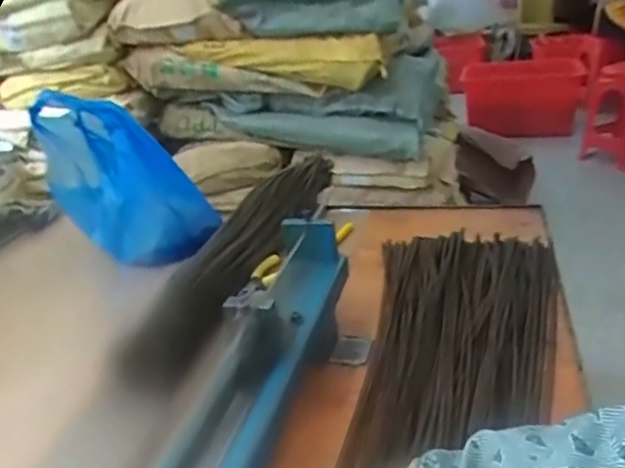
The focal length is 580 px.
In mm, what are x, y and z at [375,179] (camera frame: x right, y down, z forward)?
(188, -162, 1720)

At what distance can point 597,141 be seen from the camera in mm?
2516

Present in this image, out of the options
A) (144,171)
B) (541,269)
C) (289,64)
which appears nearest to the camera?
(541,269)

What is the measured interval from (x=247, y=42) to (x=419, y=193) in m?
0.65

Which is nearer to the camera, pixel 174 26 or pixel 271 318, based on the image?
pixel 271 318

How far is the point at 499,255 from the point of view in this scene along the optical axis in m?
0.84

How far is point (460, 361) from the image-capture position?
0.69 meters

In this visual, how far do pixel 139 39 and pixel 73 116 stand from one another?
0.73 meters

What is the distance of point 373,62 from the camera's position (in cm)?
135.6

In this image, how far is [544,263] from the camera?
0.85m

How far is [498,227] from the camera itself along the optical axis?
40.77 inches

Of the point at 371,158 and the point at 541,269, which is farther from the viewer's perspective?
the point at 371,158

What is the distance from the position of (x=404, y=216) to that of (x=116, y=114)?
0.54 meters

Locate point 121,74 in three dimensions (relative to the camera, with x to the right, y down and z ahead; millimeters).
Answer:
(-552, -461, 1670)

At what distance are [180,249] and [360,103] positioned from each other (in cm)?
76.0

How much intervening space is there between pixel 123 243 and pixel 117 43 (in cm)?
88.7

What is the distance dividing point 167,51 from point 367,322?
3.641ft

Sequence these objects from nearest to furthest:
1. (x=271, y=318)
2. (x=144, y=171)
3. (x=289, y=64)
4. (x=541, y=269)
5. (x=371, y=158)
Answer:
(x=271, y=318), (x=541, y=269), (x=144, y=171), (x=289, y=64), (x=371, y=158)

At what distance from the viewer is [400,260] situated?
2.957 ft

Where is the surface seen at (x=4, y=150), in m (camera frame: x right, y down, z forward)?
(-1.008, -0.274, 1.891)

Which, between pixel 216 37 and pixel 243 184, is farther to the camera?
pixel 243 184

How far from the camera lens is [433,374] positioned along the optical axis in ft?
2.23

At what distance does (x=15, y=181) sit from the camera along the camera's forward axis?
1943 millimetres
